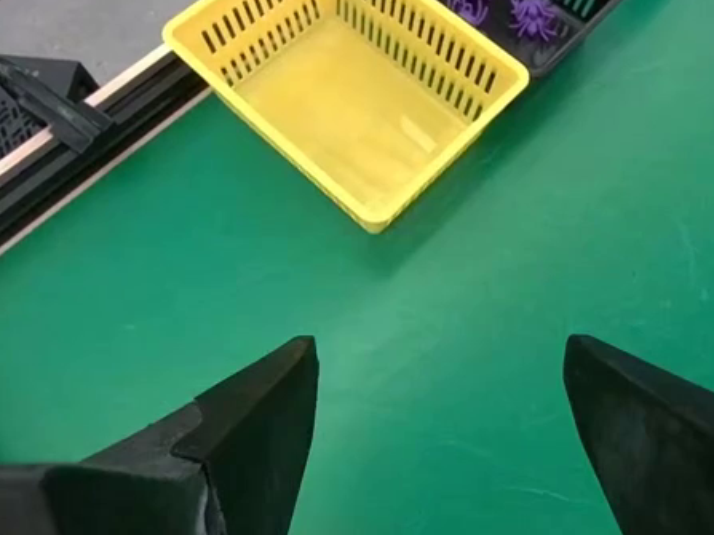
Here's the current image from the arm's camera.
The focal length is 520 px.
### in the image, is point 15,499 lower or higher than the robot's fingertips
lower

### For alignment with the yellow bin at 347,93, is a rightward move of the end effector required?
no

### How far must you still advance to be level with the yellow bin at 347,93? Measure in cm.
22.4 cm

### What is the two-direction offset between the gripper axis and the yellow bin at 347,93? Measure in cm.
left by 3.9 cm, up by 5.1 cm

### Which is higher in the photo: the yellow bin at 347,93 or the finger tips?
the yellow bin at 347,93

